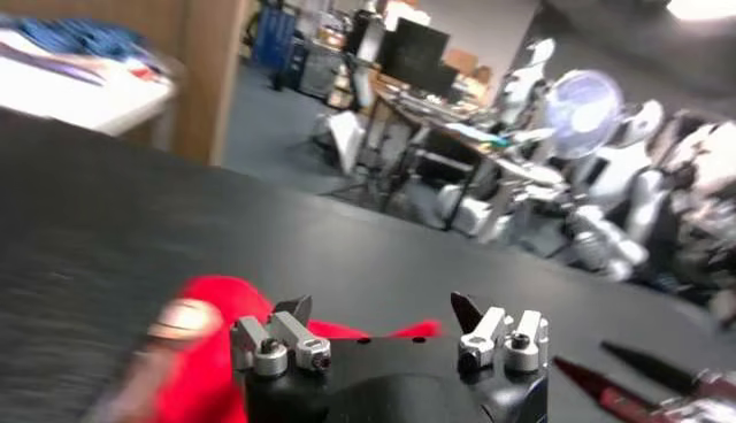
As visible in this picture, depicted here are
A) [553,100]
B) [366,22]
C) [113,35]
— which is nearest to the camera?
[113,35]

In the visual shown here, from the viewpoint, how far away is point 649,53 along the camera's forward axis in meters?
5.99

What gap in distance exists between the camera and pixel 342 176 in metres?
3.22

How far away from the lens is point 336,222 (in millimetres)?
549

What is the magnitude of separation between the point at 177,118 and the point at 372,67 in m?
2.01

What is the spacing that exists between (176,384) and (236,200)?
0.32 m

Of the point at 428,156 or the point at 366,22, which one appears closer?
the point at 366,22

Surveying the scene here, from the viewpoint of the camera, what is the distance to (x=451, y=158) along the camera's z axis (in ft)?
13.39

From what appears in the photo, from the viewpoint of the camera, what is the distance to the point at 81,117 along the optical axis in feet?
1.91

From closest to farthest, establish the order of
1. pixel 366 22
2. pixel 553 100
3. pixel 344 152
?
1. pixel 553 100
2. pixel 366 22
3. pixel 344 152

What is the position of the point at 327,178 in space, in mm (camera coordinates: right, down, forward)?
(-330, -273, 3041)

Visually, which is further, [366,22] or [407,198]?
[407,198]

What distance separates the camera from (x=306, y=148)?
3.52 m

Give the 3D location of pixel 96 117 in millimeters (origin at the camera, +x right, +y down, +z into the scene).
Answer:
(-446, -155, 613)

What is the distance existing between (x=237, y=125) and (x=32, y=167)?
3221 millimetres

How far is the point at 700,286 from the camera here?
8.346ft

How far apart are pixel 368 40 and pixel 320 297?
2.74m

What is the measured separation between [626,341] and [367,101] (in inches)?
136.62

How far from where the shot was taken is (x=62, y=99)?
0.60 meters

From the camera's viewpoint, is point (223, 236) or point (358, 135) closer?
point (223, 236)

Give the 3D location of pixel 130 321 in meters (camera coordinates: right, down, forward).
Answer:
(-0.177, 0.080, 0.278)

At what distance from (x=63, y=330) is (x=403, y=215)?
2690 mm

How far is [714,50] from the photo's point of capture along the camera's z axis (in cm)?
561.4
